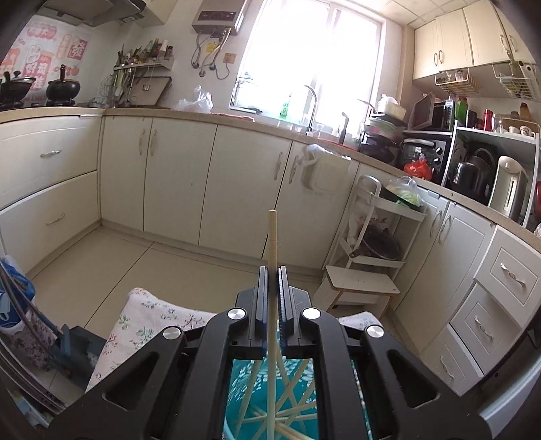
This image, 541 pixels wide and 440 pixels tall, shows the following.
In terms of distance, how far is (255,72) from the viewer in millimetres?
1276

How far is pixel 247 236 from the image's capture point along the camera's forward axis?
1.13m

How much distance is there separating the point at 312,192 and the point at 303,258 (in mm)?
397

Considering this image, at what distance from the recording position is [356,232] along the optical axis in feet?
3.14

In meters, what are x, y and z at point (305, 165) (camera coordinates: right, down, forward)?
(0.165, -0.251, 0.920)

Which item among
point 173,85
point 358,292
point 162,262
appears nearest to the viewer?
point 358,292

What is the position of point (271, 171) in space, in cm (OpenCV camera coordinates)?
(1.0, -23.6, 100.1)

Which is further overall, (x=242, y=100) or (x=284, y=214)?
(x=242, y=100)

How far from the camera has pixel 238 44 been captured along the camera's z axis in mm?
1143

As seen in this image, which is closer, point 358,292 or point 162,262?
point 358,292

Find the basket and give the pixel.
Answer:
(290,404)

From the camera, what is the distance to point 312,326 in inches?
2.85

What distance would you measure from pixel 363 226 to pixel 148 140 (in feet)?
3.79

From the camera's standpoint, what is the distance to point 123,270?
0.86 meters

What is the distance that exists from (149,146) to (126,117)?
24.8cm

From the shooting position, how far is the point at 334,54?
48.48 inches

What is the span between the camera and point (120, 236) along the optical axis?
109.4 cm

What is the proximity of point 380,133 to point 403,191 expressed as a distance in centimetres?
53.0
